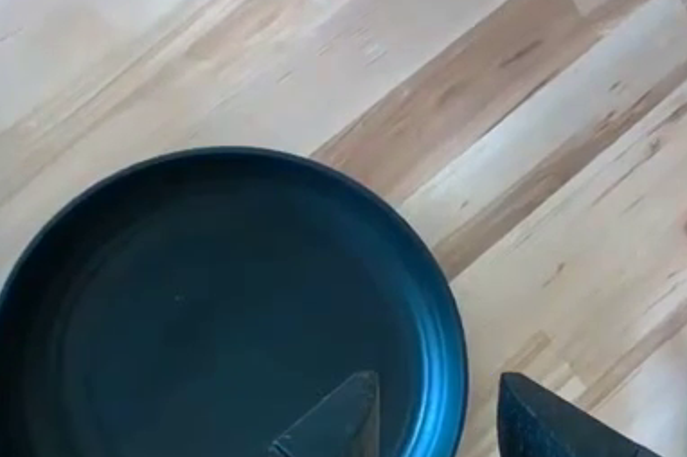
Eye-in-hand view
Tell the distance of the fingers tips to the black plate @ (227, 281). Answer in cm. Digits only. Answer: 17.5
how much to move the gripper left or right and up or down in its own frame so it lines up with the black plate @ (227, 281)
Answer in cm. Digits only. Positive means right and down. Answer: [-8.5, 2.7]
